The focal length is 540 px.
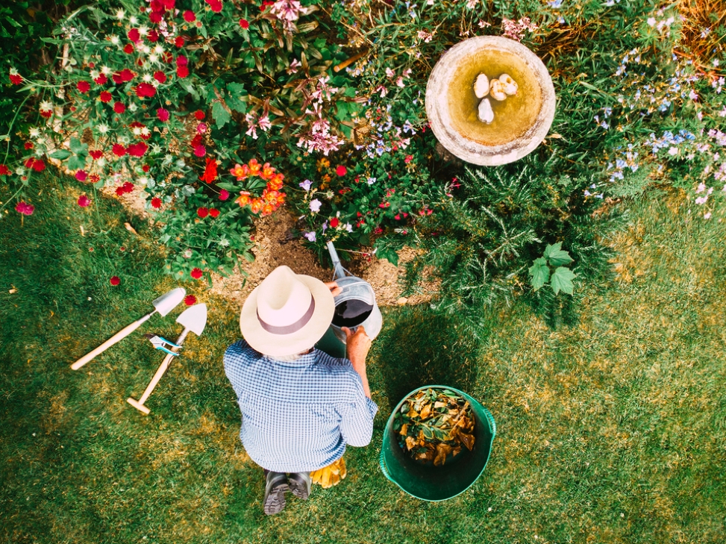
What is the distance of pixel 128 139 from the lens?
3.16 metres

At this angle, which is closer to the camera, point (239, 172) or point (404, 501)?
point (239, 172)

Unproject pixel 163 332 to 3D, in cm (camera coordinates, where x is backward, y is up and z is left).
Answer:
(-443, -48, 160)

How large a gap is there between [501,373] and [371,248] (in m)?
1.49

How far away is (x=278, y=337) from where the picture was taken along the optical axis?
3227 millimetres

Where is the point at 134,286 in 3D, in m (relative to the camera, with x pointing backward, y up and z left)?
(-4.36, -0.11, 1.80)

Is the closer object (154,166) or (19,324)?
(154,166)

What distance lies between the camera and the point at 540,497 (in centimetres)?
439

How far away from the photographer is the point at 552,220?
3.87 metres

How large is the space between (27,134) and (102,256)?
1016 mm

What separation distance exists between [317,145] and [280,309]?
1.14 metres

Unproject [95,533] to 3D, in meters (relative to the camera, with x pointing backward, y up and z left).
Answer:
(-4.48, -2.09, 2.13)

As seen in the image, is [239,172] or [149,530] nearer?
[239,172]

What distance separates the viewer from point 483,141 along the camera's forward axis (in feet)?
11.7

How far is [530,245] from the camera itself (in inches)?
154

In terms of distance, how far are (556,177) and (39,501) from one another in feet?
15.5

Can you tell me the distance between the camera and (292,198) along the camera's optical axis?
4.02 m

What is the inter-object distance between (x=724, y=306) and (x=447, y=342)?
228 cm

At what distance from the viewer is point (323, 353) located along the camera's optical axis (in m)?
3.59

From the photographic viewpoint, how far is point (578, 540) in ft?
14.4

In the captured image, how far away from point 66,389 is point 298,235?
225 cm
